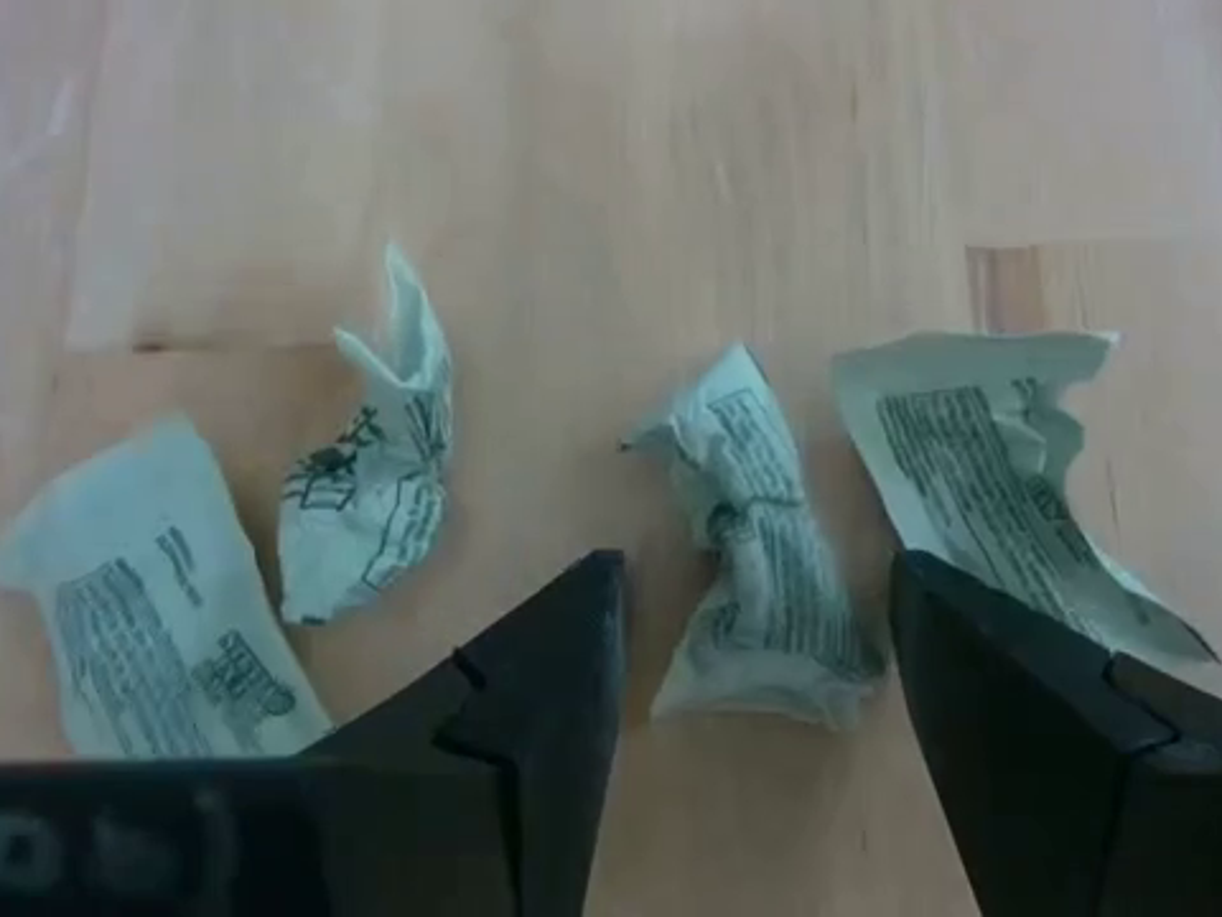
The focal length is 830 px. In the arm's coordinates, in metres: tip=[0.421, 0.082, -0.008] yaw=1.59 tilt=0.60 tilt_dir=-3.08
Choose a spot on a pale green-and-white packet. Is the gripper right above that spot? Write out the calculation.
Pale green-and-white packet: pixel (780, 653)
Spot straight below the gripper: (781, 597)
Error right in the picture ~ -0.001 m
Error up in the picture ~ -0.008 m
Picture right, in the arm's axes = (cos(yaw), sin(yaw)) = (cos(1.59), sin(1.59)) = (-0.019, 1.000)
Picture up, in the arm's axes = (-sin(yaw), cos(yaw)) = (-1.000, -0.019)
Move = error right * picture right + error up * picture up = -0.001 * (-0.019, 1.000) + (-0.008) * (-1.000, -0.019) = (0.008, -0.001) m
Target = tip + move = (0.421, 0.082) + (0.008, -0.001) = (0.429, 0.081) m
Distance to move = sqrt(0.008**2 + (-0.001)**2) = 0.008 m
Lined up (within 0.02 m)? 0.008 < 0.02, so yes
